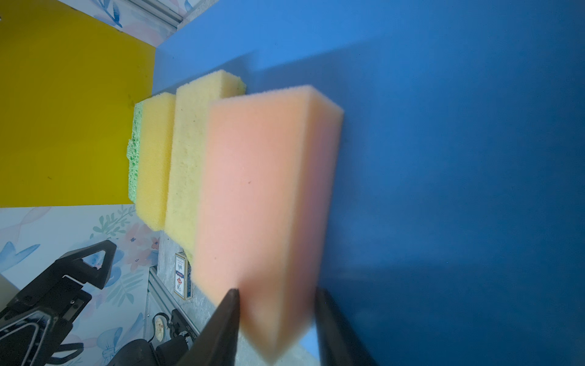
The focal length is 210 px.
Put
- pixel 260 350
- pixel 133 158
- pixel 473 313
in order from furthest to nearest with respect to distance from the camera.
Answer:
pixel 133 158
pixel 260 350
pixel 473 313

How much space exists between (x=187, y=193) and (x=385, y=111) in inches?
5.13

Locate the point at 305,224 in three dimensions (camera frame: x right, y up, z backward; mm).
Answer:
(11, -15, -80)

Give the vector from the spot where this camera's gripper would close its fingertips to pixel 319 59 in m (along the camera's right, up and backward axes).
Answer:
(0.022, 0.108, -0.007)

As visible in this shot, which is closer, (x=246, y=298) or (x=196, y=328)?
(x=246, y=298)

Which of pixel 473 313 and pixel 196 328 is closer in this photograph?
pixel 473 313

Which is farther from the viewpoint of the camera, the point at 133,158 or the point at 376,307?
the point at 133,158

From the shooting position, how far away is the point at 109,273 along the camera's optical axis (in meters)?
0.294

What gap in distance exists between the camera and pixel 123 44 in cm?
24.9

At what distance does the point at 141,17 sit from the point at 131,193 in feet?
1.880

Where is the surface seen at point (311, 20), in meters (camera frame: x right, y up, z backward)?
(0.018, 0.078, -0.105)

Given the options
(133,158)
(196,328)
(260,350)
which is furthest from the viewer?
(196,328)

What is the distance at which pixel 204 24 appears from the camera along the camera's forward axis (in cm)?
18.3

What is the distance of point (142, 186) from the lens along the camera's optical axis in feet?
0.673

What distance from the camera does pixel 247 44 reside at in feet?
0.464

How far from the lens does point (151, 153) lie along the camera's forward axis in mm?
188

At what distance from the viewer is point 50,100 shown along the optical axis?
21.4cm

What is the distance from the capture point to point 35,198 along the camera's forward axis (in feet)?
0.716

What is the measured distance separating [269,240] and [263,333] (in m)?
0.034

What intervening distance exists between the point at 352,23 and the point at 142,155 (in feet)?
0.697

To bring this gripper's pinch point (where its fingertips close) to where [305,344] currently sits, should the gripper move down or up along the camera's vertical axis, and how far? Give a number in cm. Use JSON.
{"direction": "down", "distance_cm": 2.3}

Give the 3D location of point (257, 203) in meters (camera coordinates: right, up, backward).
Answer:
(-0.008, -0.008, -0.085)

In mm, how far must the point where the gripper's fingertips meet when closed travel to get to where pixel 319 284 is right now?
22

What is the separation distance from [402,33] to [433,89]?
25 mm

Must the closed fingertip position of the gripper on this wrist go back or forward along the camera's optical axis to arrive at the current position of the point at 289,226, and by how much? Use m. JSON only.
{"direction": "back", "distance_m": 0.020}

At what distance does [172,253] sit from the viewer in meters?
0.558

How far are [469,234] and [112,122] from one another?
33.6 cm
